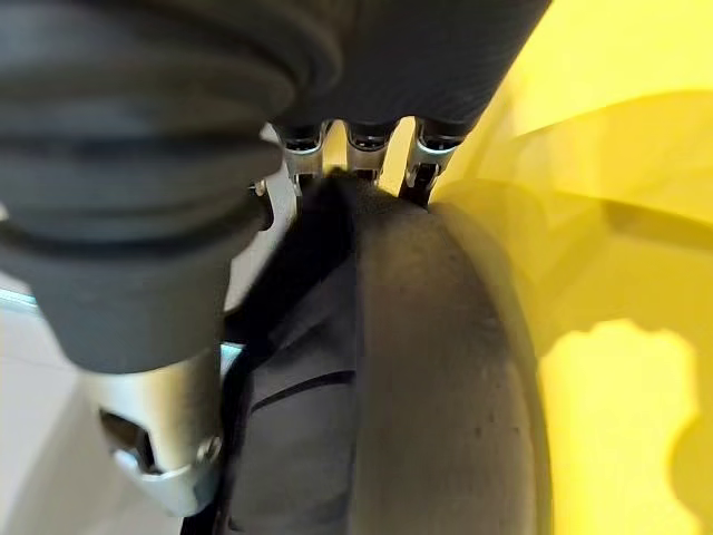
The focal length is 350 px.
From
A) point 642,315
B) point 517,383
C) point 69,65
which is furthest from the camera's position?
point 642,315

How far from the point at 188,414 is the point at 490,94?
0.103 meters

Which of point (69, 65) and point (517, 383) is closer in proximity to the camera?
point (69, 65)

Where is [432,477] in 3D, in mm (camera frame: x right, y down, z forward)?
(20, 41, 76)

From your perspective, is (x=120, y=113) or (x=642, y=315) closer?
(x=120, y=113)

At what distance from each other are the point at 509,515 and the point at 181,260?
9.2 centimetres

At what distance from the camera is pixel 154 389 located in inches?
2.79

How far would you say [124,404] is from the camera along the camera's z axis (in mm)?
72

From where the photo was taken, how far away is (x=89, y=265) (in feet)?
0.169

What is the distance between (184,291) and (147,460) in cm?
4.8

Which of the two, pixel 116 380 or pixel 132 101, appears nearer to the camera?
pixel 132 101

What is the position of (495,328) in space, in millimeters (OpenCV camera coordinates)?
(51, 14, 117)

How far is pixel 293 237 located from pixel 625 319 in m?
0.160

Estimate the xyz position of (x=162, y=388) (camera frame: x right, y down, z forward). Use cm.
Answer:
(-3.6, 2.1, 7.1)

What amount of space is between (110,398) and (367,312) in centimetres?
5.7

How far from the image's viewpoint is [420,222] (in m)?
0.120

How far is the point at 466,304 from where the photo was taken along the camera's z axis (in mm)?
112

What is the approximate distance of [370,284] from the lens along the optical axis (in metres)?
0.089

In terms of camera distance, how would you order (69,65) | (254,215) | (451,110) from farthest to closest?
(451,110) → (254,215) → (69,65)

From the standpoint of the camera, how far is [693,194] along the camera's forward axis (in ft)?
0.559

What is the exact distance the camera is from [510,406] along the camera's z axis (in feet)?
0.332

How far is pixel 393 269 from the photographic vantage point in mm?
98

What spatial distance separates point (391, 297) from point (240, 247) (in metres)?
0.043
